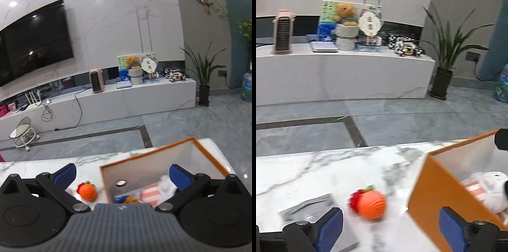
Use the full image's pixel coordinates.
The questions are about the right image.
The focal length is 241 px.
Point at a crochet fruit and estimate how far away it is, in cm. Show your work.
Pixel: (371, 205)
Edge pixels: (352, 193), (384, 213)
Apparent size = √((384 − 352)² + (213 − 193)²) = 38 px
Real size ≈ 5.4 cm
Depth = focal length × real size ÷ apparent size = 241 × 5.4 ÷ 38 = 34.2 cm
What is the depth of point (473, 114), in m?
1.73
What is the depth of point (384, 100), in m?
1.58
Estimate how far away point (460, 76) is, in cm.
210.9
